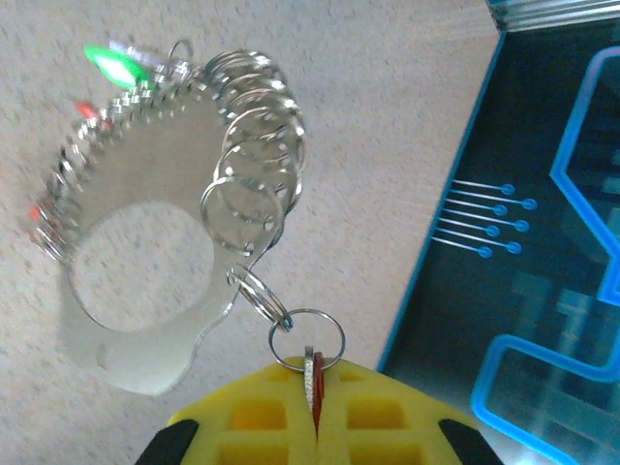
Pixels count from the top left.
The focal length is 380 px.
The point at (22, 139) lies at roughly 24.4 cm from the camera.
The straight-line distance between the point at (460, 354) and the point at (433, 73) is 43.0 cm.
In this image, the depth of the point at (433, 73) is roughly 54.8 cm.
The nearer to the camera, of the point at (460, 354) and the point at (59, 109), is the point at (59, 109).
